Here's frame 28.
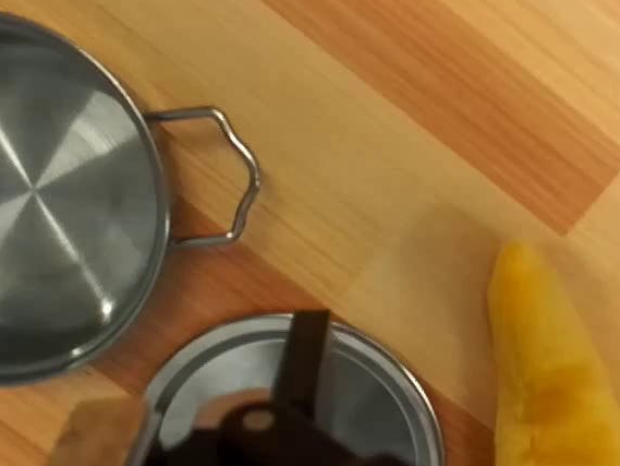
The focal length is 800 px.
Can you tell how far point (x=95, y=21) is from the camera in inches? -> 9.4
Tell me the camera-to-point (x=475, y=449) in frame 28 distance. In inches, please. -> 9.6
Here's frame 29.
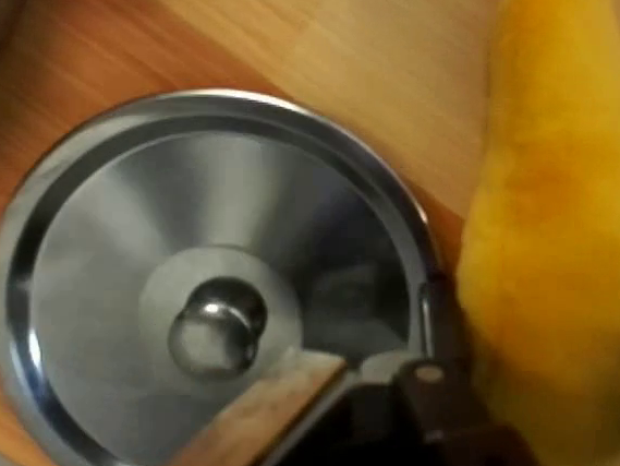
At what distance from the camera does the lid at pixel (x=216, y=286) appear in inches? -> 7.0
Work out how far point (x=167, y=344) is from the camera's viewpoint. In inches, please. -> 7.2
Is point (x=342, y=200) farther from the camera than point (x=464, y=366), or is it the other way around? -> point (x=342, y=200)
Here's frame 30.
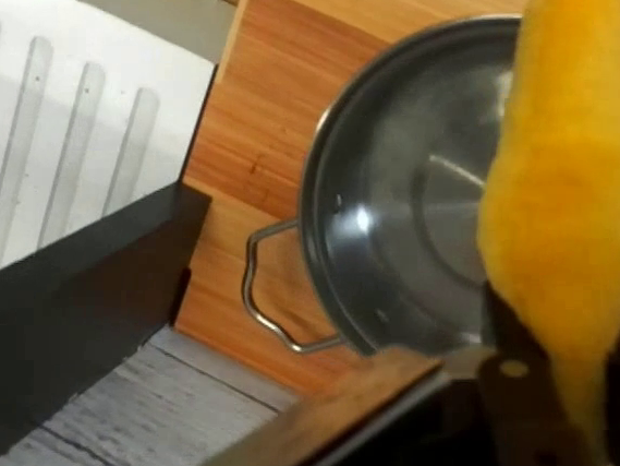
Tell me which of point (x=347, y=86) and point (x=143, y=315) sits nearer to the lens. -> point (x=347, y=86)
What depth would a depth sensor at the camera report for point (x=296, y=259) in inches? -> 9.6
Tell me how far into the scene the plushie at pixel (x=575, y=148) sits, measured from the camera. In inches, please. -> 5.4
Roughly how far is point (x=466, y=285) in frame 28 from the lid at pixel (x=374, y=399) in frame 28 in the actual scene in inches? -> 1.8
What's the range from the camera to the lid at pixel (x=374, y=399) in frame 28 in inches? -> 9.5
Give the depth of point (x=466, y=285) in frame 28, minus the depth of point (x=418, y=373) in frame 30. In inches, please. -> 4.3
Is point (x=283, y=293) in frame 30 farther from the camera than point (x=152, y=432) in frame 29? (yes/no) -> Yes.
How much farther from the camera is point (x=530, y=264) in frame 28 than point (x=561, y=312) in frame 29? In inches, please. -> 3.5
